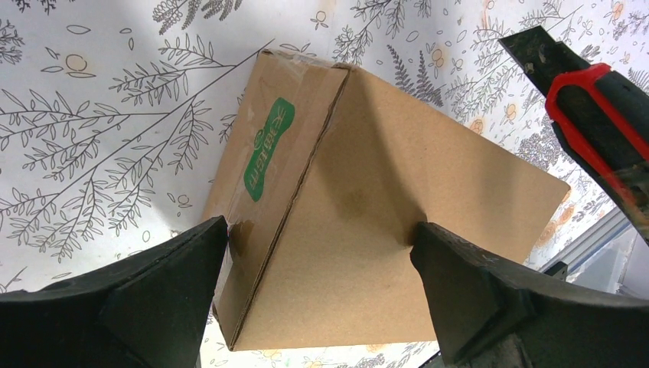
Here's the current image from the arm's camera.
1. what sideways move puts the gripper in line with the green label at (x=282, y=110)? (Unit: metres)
Left: 0.015 metres.
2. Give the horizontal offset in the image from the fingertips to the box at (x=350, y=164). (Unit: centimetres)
Right: 1.1 centimetres.
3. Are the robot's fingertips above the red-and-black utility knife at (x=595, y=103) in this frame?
No.
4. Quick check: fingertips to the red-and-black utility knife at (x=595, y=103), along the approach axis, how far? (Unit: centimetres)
2.5 centimetres.
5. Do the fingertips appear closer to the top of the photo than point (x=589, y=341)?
Yes.
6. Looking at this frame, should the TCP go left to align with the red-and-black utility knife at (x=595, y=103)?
No.
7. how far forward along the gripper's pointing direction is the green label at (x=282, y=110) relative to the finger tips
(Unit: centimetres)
2.8 centimetres.
